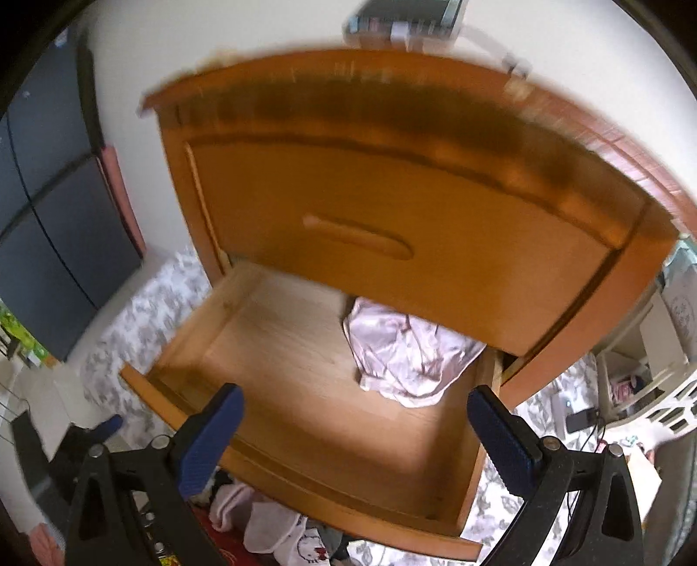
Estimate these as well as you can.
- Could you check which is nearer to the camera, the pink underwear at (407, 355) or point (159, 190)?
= pink underwear at (407, 355)
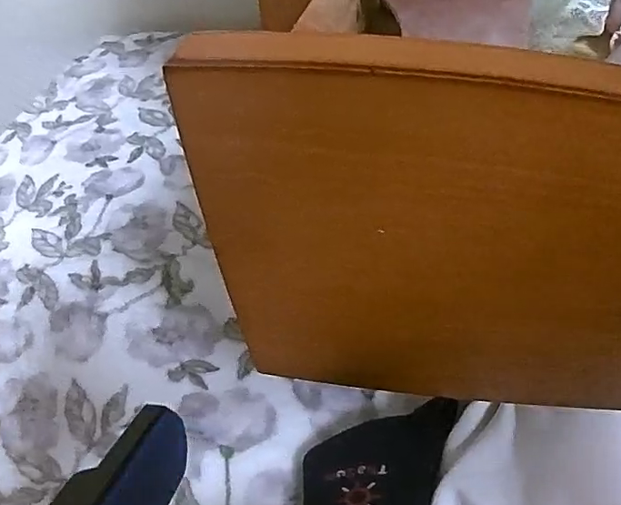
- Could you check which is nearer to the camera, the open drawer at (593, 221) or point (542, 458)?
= open drawer at (593, 221)
